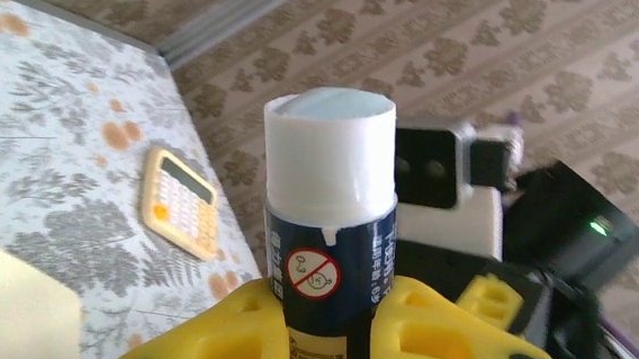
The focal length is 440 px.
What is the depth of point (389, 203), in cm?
7.7
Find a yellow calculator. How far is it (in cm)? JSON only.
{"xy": [178, 199], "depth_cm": 56.0}
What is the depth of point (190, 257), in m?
0.566
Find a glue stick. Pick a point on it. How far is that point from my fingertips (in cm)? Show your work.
Where the fingertips would meet: at (329, 307), depth ~ 9.4 cm
Glue stick: at (331, 203), depth ~ 7.1 cm
Forward = object depth - fingertip depth = 7.1 - 9.4 = -2.3 cm
Right of the fingertips ~ 0.0 cm
Down from the fingertips ~ -2.5 cm
Distance = sqrt(forward**2 + right**2 + down**2) = sqrt((-2.3)**2 + 0.0**2 + (-2.5)**2) = 3.4 cm
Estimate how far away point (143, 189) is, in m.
0.532
